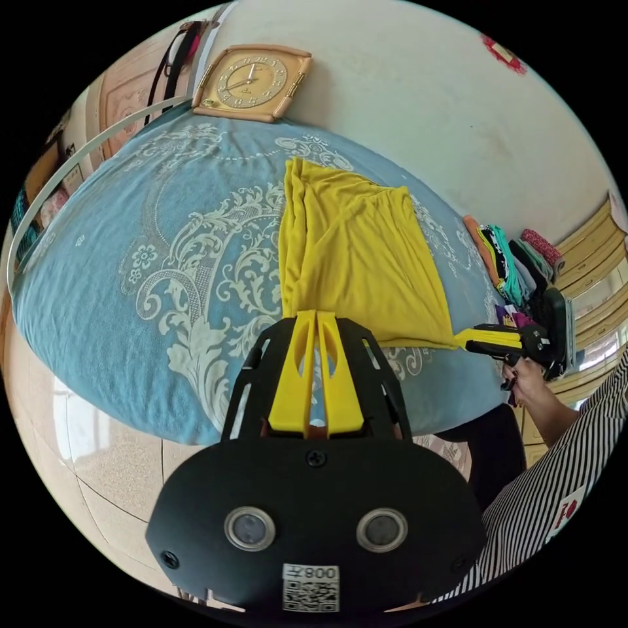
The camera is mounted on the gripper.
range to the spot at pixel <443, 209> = 26 inches.
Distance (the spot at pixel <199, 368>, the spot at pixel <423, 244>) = 19 inches.
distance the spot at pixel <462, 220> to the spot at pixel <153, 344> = 52 inches.
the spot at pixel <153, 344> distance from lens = 6 inches.
